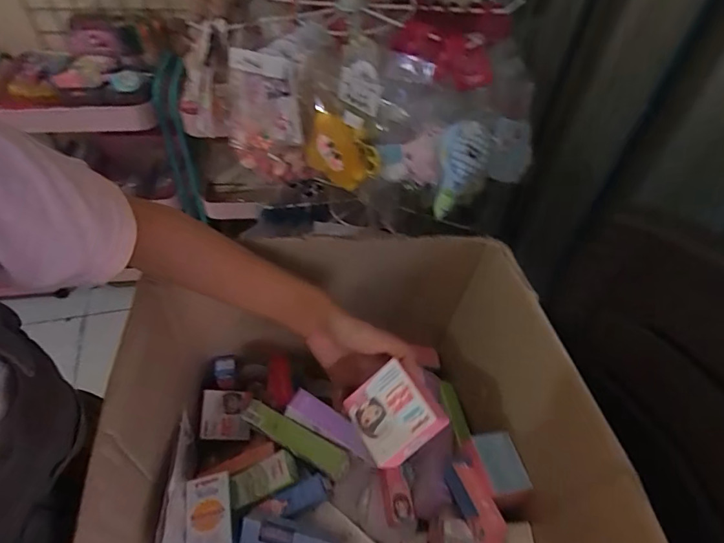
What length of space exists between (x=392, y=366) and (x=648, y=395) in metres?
0.227

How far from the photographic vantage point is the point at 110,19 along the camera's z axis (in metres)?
1.070

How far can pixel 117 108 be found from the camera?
0.999 m

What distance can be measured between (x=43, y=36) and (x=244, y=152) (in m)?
0.923

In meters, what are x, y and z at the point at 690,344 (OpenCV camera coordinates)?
(0.258, 0.058, 0.369)

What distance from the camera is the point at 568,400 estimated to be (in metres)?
0.422

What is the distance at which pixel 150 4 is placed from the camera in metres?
1.048

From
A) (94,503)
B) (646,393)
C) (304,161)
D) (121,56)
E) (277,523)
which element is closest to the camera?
(94,503)

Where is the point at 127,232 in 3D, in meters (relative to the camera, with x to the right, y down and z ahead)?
(-0.169, -0.028, 0.337)

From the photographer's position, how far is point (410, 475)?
0.508 metres

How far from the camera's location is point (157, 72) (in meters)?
1.121

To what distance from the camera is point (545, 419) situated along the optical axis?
45.0 cm

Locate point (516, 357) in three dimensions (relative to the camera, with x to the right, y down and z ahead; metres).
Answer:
(0.160, 0.089, 0.487)

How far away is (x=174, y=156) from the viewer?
1.204 metres

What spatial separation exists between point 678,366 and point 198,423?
504 millimetres

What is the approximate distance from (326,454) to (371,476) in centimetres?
5.9

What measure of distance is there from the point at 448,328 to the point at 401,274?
14.5cm

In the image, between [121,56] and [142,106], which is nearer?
[142,106]

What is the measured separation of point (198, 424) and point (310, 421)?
16.0cm

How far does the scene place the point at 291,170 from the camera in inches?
21.91

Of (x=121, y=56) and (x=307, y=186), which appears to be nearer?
(x=307, y=186)

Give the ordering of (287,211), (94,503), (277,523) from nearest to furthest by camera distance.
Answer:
(94,503), (277,523), (287,211)

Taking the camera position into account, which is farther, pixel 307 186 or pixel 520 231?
pixel 520 231
